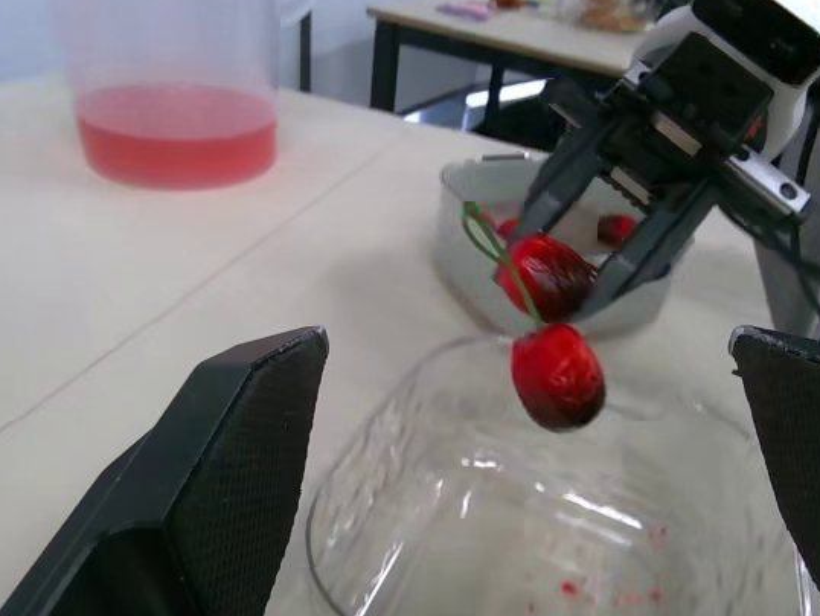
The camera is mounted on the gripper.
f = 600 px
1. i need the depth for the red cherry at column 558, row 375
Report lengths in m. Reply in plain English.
Roughly 0.153 meters.
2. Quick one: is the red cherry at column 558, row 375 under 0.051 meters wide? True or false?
True.
